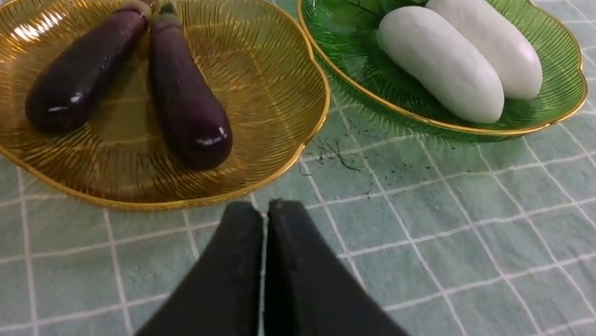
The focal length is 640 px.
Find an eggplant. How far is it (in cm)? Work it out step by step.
Location: (73, 82)
Edge pixels: (70, 45), (115, 74)
Size in pixels = √((115 − 70)² + (74 − 45)²) = 54 px
True size ≈ 3.7 cm
Distance = focal length × true size ÷ size in pixels = 640 × 3.7 ÷ 54 = 43.9 cm
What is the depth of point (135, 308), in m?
0.353
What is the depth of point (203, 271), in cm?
8.9
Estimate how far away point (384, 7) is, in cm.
59.9
